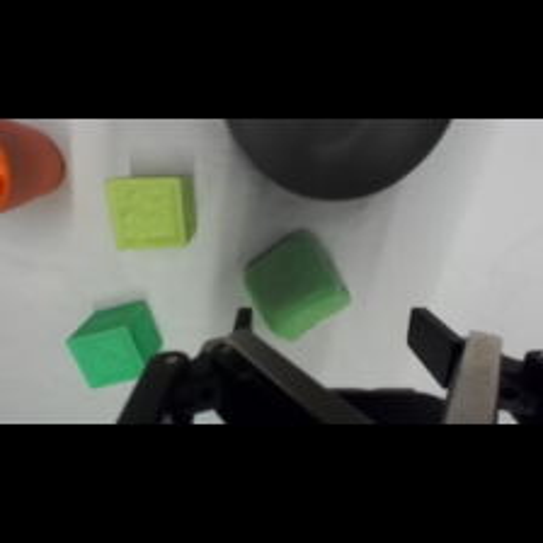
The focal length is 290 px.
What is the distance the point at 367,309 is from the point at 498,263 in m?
0.15

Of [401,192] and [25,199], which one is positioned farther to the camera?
[401,192]

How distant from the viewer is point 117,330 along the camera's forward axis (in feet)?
0.85

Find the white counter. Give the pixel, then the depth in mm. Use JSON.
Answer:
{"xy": [486, 219], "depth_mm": 304}

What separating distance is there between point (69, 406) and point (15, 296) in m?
0.14

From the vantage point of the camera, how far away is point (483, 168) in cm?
28.6

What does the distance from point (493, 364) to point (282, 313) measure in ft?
0.60

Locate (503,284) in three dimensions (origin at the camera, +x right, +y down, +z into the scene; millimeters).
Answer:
(261, 11, 332)

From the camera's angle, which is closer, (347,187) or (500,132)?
(347,187)

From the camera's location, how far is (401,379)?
0.37m

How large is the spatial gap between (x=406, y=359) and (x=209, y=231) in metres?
0.28

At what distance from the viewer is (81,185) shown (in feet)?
0.86

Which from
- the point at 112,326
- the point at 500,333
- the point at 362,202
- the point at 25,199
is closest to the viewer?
the point at 25,199

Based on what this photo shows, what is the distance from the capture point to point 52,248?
277 mm

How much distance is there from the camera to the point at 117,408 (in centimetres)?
34.5

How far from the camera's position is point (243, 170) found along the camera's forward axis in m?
0.27

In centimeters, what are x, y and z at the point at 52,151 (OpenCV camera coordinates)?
(-18.0, -10.1, 23.9)

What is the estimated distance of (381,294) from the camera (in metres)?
0.32
